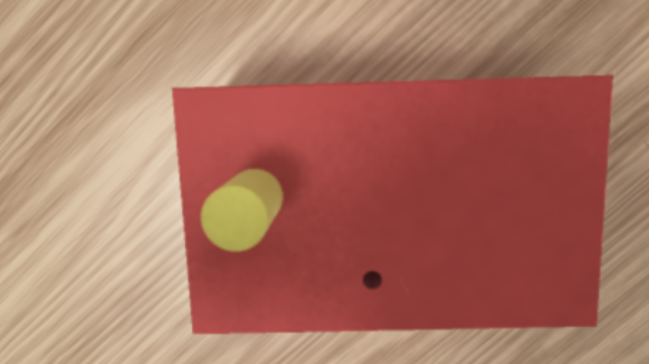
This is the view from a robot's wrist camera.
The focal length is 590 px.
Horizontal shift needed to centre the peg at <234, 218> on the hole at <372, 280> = 3.7 centimetres
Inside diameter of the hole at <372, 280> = 0.5 centimetres
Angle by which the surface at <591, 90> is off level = 0°
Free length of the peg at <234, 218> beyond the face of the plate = 2.7 centimetres
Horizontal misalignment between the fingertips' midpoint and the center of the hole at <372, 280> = 1.0 centimetres
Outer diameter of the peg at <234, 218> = 1.4 centimetres
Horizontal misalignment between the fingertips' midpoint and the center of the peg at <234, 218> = 3.6 centimetres
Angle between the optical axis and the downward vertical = 9°
